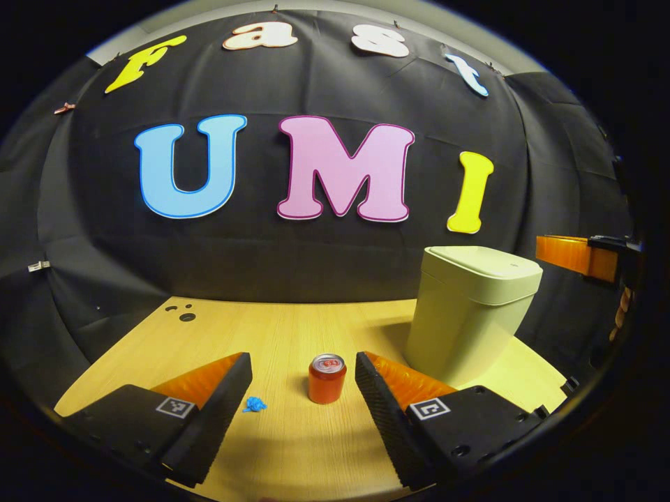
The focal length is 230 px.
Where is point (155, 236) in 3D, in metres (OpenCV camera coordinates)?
(-0.508, -0.052, 0.490)

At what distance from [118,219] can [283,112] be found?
601 mm

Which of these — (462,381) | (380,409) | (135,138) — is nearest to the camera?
(380,409)

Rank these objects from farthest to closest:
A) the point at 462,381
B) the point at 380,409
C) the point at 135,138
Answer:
1. the point at 135,138
2. the point at 462,381
3. the point at 380,409

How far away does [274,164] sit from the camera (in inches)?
19.79

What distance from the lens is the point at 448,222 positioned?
0.613 metres

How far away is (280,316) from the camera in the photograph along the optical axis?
609 mm

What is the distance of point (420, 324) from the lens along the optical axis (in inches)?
16.22

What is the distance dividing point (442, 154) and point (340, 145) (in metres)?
0.309

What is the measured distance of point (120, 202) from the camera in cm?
41.3

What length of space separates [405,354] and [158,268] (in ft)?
2.443

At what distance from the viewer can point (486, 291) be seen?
244mm

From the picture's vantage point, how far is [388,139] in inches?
20.52

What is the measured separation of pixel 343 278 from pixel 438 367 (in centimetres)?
39.9

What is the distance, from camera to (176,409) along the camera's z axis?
0.166ft

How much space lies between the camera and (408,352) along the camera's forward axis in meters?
0.442

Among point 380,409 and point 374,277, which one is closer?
point 380,409

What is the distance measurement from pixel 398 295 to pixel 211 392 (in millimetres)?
695

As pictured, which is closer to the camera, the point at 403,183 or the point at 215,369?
the point at 215,369

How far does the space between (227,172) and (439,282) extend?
0.538m

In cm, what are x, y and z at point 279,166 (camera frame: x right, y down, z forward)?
(-13.1, -24.1, 50.7)

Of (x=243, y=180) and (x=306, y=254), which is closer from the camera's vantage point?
(x=243, y=180)

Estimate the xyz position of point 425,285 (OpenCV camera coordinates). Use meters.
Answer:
(0.174, 0.072, 0.397)
